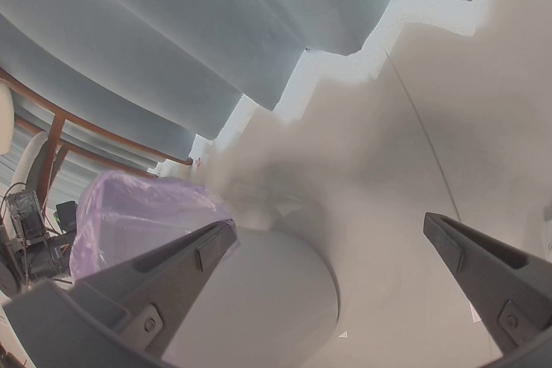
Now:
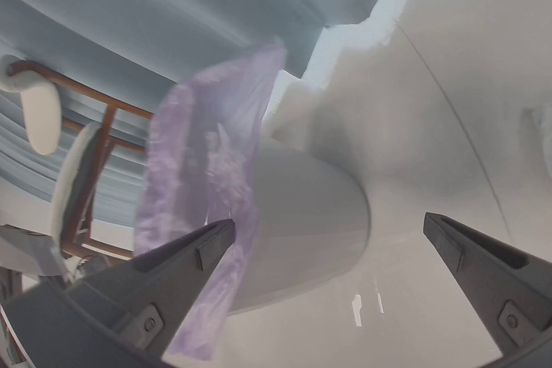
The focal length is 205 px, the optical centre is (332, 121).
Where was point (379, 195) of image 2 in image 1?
[353, 273]
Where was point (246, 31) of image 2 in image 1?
[207, 51]
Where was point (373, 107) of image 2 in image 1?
[354, 165]
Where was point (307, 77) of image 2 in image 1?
[279, 105]
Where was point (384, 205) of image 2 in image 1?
[358, 285]
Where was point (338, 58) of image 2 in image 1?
[316, 90]
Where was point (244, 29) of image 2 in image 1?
[204, 48]
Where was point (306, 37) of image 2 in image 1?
[281, 61]
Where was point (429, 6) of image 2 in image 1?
[432, 47]
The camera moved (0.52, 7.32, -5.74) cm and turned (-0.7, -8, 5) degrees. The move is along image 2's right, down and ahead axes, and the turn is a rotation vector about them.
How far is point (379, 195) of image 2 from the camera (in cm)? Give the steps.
In image 1: (353, 273)
Lens distortion: too large to triangulate
Depth by eye ≈ 26.0 cm
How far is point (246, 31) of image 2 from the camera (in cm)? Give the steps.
In image 1: (207, 51)
Lens distortion: too large to triangulate
Depth by eye ≈ 33.7 cm
